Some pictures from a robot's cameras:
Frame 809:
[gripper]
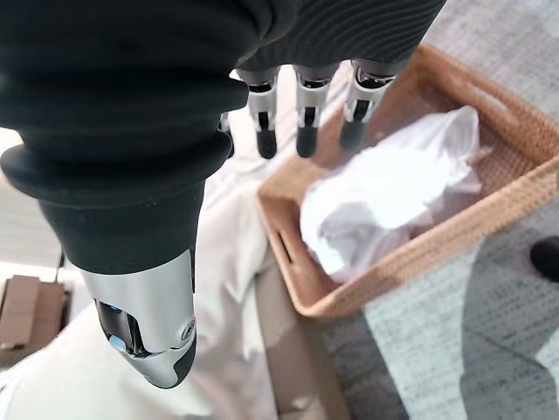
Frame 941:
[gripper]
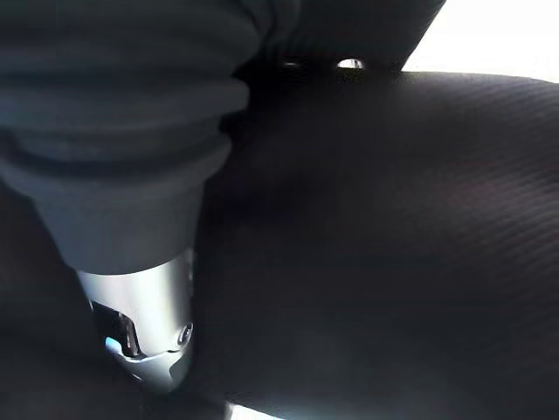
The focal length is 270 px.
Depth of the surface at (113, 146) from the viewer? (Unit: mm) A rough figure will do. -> 67 mm.
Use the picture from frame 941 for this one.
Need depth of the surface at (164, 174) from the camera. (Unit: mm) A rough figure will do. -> 73 mm.
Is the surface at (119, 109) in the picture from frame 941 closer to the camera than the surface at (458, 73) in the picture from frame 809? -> Yep.
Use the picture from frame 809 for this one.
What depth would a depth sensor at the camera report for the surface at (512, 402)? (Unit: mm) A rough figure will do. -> 361 mm.
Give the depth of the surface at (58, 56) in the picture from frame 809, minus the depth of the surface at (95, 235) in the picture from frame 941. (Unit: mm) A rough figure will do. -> -36 mm.
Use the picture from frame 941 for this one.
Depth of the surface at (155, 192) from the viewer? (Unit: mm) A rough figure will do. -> 73 mm.
